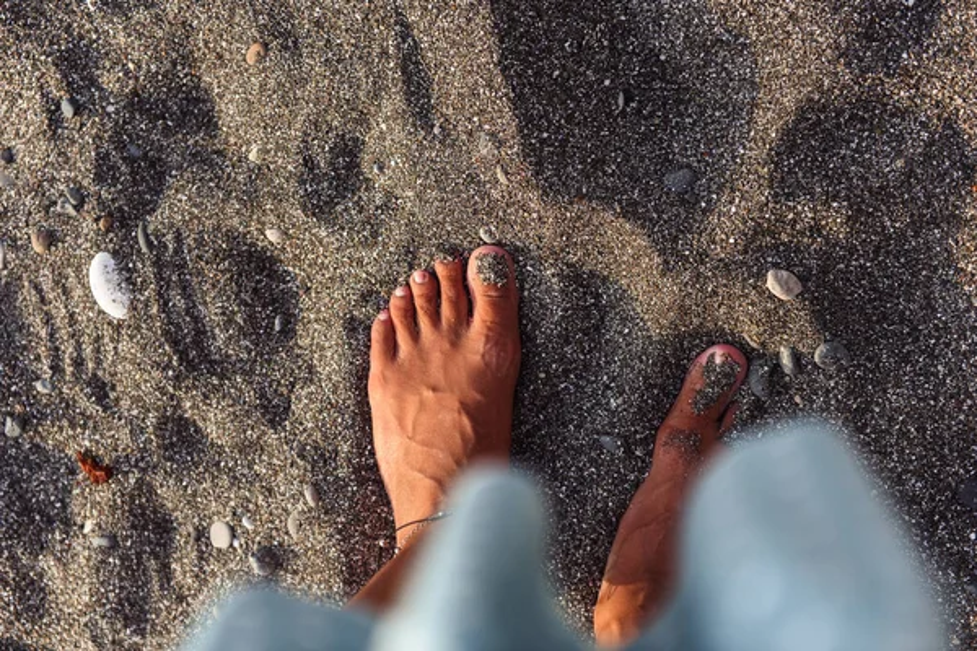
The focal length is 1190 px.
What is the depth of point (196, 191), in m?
0.790
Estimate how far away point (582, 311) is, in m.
0.780
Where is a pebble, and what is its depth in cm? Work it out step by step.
Pixel: (109, 287)
Opposite edges: (96, 256), (122, 318)
Span in pixels = √((122 − 96)² + (318 − 256)²) = 67 px
Actual span ≈ 4.5 cm
Distance from the camera = focal length × actual span ÷ span in pixels = 1190 × 4.5 ÷ 67 = 79.9 cm
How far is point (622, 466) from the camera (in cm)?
79.3
